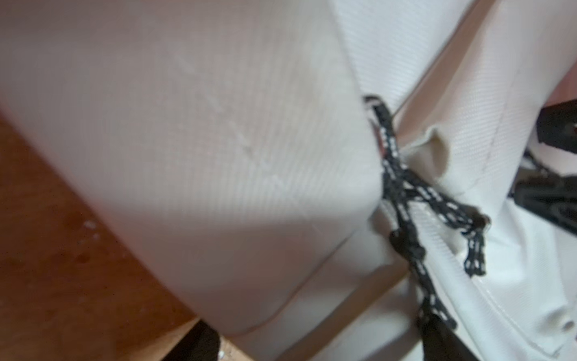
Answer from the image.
Query: How far into the scene is the surface at (x=38, y=244), counting from the camera? In cm, please. Round it. Answer in JSON.
Result: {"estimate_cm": 9}
Query: Give me the depth of the surface at (x=529, y=41). In cm, please. Round it. Answer in JSON.
Result: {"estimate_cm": 9}
Query: Camera distance of the surface at (x=184, y=311)? In cm, please. Round it. Answer in JSON.
Result: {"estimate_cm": 11}
Query: The surface at (x=113, y=314) from the surface at (x=38, y=244), distance? In cm, please. Round it. Answer in JSON.
Result: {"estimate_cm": 3}
